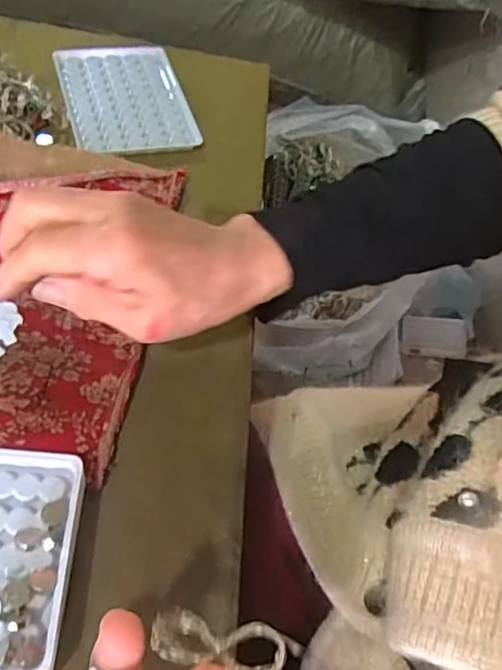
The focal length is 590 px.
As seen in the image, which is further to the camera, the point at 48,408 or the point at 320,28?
the point at 320,28

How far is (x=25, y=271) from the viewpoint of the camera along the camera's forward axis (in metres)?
0.27

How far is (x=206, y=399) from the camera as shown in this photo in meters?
0.33

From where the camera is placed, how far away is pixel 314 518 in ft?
1.16

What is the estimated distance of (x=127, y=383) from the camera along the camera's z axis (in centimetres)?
32.1

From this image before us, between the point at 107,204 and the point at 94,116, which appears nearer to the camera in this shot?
the point at 107,204

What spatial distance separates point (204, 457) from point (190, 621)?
11.4 centimetres

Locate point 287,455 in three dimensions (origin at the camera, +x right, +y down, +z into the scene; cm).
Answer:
(2.4, 8.1, 39.4)

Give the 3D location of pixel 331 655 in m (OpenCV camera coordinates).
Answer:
(0.041, 0.164, 0.299)

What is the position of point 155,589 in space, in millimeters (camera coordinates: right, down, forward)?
(-45, 120, 272)

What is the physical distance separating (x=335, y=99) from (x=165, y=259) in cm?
126.5

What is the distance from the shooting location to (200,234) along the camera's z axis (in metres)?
0.29

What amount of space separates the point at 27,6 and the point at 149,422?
117.2cm

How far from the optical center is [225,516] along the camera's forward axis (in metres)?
0.30

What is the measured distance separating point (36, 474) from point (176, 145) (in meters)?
0.28

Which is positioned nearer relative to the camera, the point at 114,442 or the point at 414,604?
the point at 414,604

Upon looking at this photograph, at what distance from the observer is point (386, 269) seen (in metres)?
0.36

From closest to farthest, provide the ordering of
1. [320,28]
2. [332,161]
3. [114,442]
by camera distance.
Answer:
1. [114,442]
2. [332,161]
3. [320,28]

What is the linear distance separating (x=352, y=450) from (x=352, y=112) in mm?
561

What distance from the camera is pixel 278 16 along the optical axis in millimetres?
1231

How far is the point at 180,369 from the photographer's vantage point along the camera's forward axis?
13.34 inches

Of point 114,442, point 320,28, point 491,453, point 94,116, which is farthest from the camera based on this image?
point 320,28

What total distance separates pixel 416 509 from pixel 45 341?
0.21 metres
